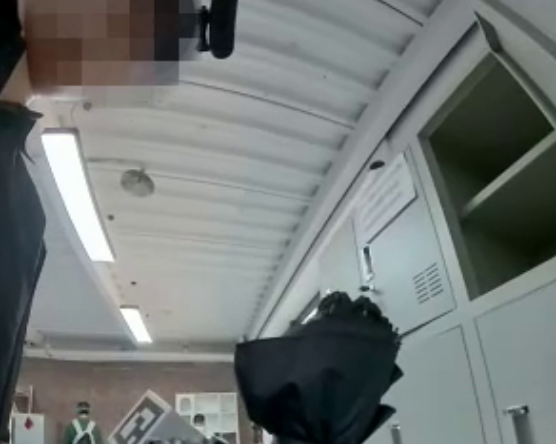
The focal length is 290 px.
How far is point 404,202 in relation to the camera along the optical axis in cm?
61.6

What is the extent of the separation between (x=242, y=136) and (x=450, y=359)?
1861 millimetres

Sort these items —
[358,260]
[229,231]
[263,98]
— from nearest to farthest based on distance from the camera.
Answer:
[358,260] < [263,98] < [229,231]

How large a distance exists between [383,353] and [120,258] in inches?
124.74

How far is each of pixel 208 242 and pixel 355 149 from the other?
159.7cm

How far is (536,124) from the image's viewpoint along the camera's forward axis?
525 millimetres

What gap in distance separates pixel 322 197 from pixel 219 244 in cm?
113.7

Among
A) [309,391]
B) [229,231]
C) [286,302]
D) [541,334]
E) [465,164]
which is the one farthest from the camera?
[286,302]

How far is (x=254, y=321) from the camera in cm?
419.5

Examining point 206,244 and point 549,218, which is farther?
point 206,244

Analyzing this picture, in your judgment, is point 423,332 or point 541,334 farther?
point 423,332

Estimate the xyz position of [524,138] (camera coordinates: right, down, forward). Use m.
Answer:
(0.563, -0.255, 0.558)

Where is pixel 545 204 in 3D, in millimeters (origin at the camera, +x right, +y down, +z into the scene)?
(524, -78, 438)

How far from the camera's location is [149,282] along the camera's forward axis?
3.276m

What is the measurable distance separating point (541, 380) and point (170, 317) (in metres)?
4.336

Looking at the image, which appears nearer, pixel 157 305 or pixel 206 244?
pixel 206 244

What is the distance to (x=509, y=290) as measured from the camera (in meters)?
0.306

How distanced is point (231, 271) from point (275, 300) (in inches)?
23.73

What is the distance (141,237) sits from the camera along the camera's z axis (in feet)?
8.835

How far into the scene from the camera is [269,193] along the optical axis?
236.4cm

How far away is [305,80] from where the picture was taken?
1701mm

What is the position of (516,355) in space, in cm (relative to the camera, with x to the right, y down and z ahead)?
(30.9, 16.2, 26.1)

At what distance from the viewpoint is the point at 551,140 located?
344 mm
